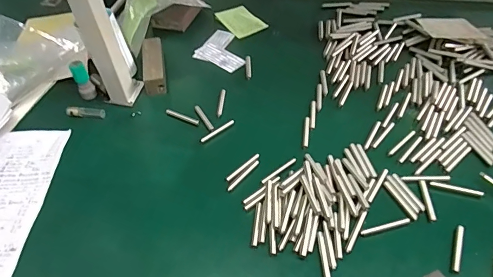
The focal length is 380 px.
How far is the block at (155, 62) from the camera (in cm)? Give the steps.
Edges: (151, 37), (156, 95)
Actual size ≈ 9.6 cm
Apparent size = √((156 − 151)² + (95 − 37)²) = 58 px
Distance = focal length × actual size ÷ apparent size = 380 × 9.6 ÷ 58 = 62.9 cm
